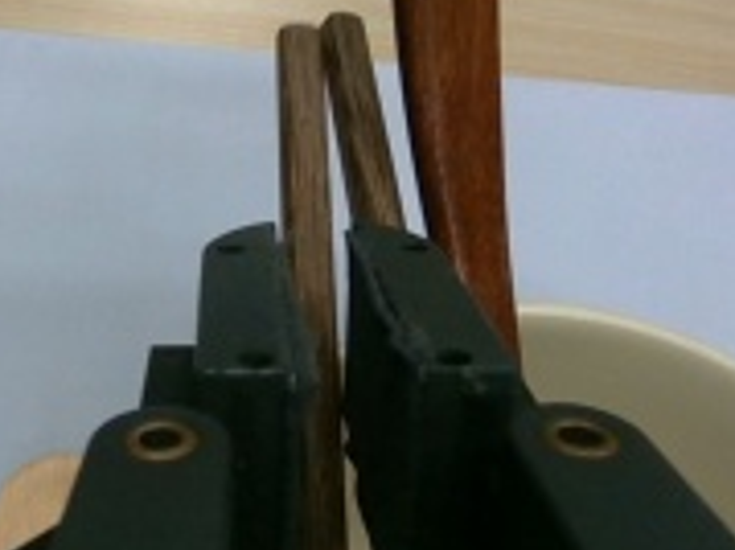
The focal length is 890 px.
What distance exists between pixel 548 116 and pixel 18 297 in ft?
0.487

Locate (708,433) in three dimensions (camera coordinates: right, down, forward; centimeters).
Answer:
(5.0, 2.3, 14.3)

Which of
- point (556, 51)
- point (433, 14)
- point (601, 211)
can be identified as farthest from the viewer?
point (556, 51)

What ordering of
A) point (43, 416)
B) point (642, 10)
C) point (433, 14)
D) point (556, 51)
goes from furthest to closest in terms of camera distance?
point (642, 10) > point (556, 51) > point (43, 416) > point (433, 14)

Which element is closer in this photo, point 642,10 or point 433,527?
point 433,527

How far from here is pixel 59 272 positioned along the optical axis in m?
0.189

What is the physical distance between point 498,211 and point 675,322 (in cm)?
13.9

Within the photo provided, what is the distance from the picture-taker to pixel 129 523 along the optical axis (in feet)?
0.198

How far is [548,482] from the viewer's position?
6.8 cm

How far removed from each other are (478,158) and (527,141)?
0.485ft

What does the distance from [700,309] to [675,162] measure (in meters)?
0.045

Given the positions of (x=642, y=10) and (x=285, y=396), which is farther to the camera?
(x=642, y=10)

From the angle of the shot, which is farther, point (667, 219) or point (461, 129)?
point (667, 219)

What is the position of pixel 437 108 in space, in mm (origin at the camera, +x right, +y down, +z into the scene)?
(7, -19, 100)

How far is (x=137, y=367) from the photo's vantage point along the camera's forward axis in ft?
0.603

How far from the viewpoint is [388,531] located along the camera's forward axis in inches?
3.36

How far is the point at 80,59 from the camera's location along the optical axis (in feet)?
0.716

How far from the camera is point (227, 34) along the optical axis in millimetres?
260

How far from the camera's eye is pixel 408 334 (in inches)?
3.27

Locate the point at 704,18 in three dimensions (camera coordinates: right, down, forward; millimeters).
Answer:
(114, -89, 321)

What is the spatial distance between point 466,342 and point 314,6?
8.43 inches

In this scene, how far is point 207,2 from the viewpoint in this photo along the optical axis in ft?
0.868
